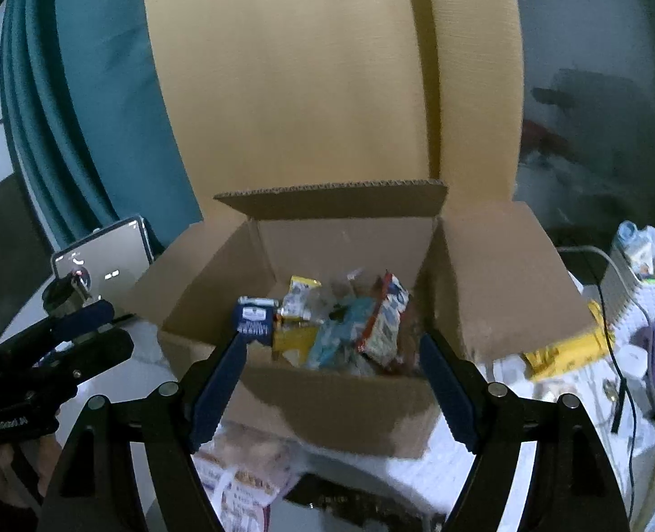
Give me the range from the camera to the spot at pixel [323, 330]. Approximately 30.8 cm
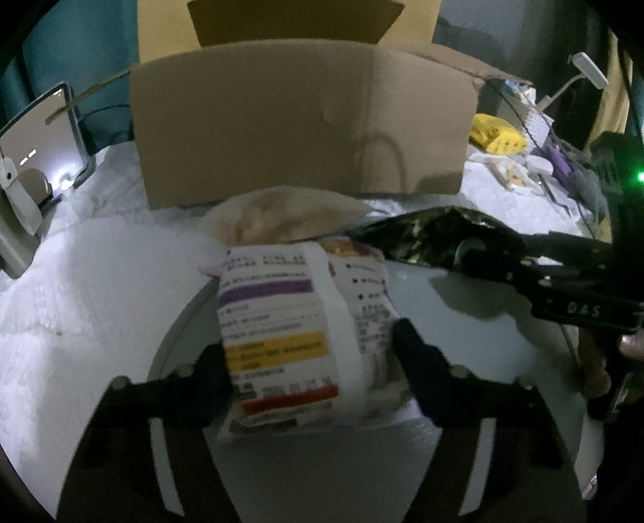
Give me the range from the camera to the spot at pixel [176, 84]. Approximately 10.0 cm
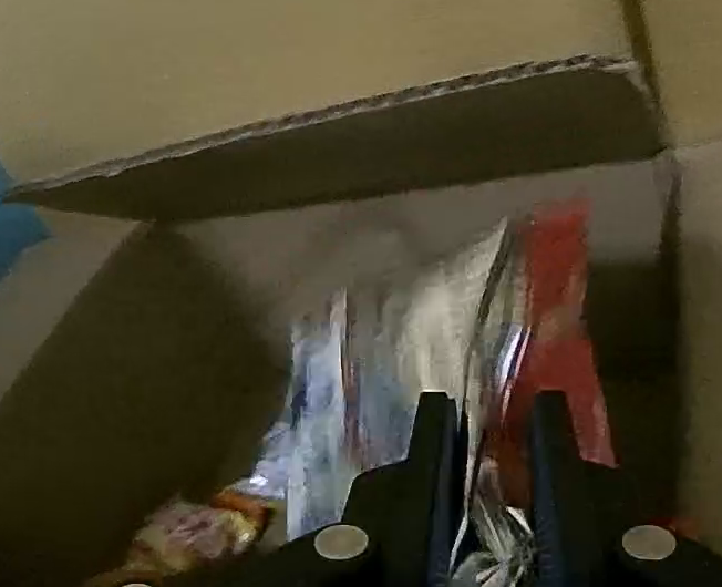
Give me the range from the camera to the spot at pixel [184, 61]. Approximately 27.1 cm
